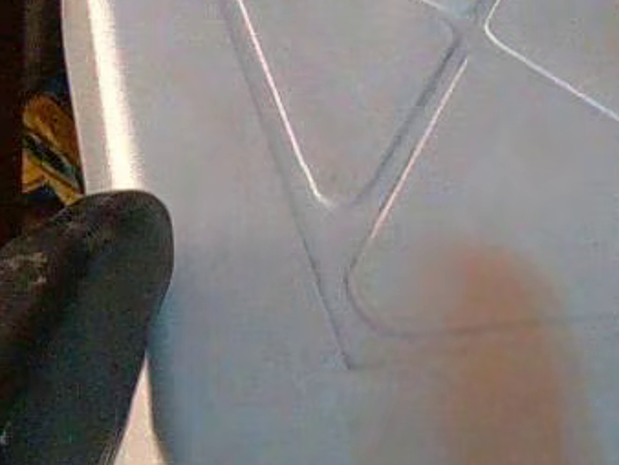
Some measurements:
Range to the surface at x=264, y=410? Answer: 103 millimetres
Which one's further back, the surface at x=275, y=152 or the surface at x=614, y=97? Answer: the surface at x=614, y=97
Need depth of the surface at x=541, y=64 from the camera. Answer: 197 millimetres
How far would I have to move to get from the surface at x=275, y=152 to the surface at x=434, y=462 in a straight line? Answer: 64 millimetres
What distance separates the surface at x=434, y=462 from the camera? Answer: 105 millimetres
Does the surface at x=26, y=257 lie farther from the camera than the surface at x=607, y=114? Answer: no
